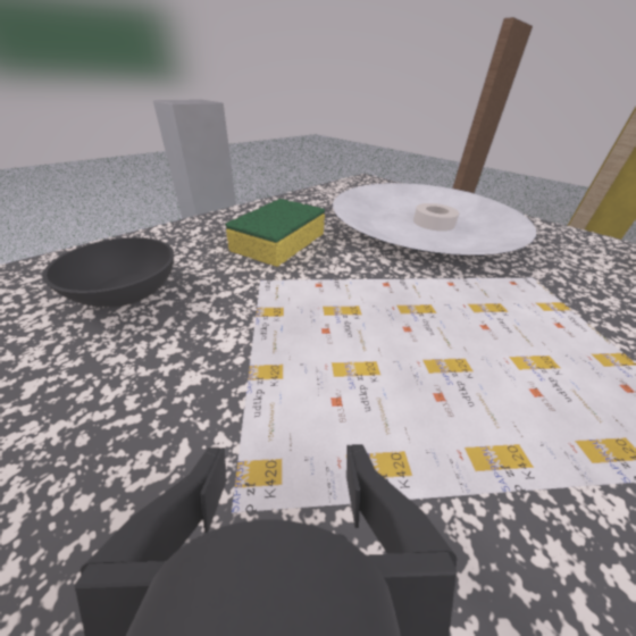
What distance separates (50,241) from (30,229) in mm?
279

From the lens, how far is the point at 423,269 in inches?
13.35

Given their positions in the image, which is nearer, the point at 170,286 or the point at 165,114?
the point at 170,286

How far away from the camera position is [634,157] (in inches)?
73.81

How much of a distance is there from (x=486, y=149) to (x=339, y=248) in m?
2.206

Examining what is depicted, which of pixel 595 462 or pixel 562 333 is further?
pixel 562 333

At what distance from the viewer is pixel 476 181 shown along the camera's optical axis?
2129 mm

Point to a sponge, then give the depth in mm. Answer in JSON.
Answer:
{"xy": [275, 231], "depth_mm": 322}

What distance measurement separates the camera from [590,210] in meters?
2.087

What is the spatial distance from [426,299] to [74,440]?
0.285m

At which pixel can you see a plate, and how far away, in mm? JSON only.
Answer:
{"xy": [399, 224], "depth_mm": 432}

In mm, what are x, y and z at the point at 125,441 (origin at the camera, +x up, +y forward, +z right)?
(-70, 171, -109)

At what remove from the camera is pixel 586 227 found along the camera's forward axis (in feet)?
7.125

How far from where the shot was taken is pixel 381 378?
213mm

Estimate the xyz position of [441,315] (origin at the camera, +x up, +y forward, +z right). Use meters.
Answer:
(0.003, 0.274, 0.112)

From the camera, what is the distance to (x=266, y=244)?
31.8cm

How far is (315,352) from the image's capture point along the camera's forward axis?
0.758 feet

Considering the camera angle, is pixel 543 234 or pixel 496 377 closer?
pixel 496 377

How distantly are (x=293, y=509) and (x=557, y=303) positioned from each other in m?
0.307

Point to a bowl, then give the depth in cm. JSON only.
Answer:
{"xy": [111, 272], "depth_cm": 29.5}
